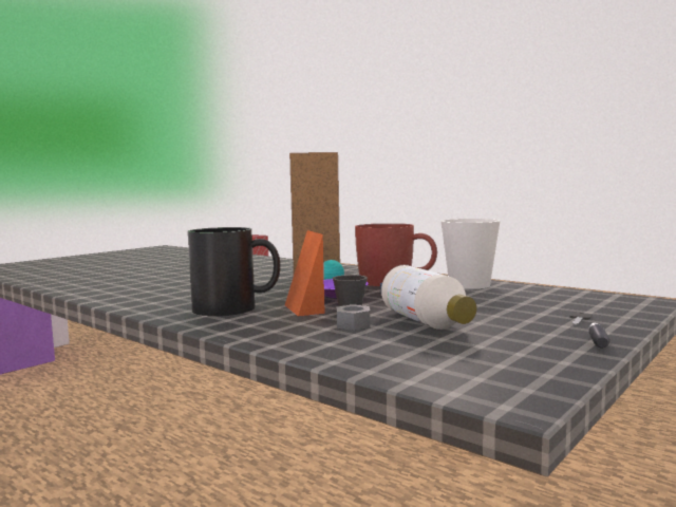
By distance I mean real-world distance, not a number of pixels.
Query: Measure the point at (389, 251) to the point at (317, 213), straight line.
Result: about 5.4 inches
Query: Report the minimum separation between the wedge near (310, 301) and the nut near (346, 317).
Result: about 2.1 inches
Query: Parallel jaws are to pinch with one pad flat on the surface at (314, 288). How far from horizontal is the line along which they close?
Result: about 0°
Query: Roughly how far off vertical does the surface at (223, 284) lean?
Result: about 0°
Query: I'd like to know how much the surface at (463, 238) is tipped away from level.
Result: about 82°
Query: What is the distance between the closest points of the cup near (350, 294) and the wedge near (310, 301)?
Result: about 0.7 inches
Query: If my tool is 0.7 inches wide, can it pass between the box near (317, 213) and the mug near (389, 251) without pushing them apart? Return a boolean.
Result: true
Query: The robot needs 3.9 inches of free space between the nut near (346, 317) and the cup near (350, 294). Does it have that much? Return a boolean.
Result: false
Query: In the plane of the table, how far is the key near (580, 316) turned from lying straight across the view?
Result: about 58°
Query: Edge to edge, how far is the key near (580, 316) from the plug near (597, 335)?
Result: about 1.5 inches
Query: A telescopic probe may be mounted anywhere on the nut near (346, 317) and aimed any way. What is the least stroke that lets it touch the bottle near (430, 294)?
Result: about 1.3 inches
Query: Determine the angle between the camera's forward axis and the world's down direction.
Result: about 83°
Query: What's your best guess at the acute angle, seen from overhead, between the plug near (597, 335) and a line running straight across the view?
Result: about 72°
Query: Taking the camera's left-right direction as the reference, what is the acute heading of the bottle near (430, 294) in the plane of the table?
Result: about 67°
